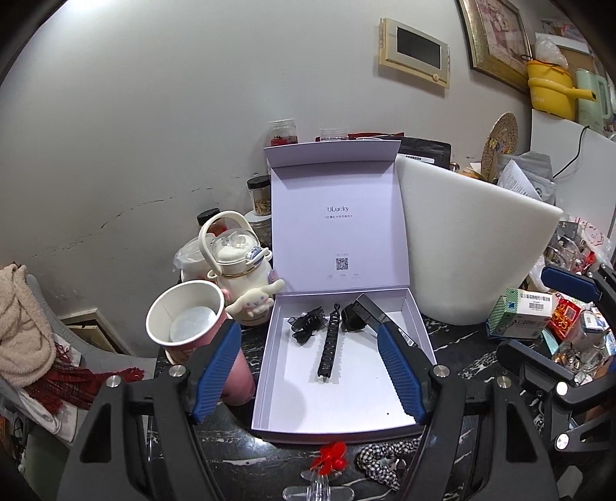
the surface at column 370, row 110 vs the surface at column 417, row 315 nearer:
The surface at column 417, row 315.
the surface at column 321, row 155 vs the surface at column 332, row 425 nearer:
The surface at column 332, row 425.
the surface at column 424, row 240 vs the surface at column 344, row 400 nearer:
The surface at column 344, row 400.
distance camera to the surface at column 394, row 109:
490 mm.
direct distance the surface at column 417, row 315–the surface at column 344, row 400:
163 mm.
